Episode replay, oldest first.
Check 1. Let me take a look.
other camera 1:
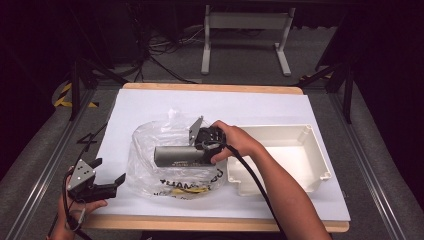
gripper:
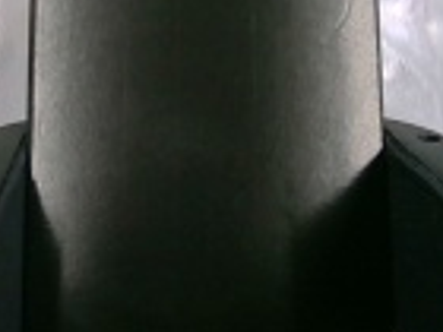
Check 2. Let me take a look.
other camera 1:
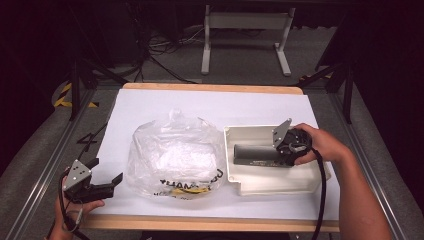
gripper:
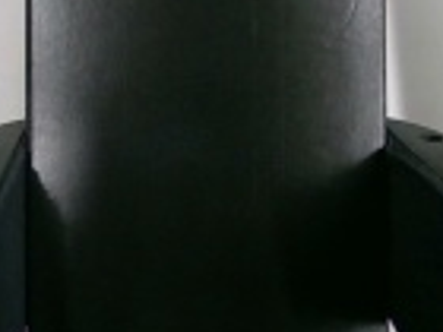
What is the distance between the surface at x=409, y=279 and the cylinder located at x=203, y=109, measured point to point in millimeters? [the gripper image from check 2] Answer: about 32 millimeters
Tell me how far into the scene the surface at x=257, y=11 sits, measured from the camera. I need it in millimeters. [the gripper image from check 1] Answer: about 89 millimeters
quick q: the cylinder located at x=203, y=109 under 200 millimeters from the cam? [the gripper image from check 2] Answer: yes
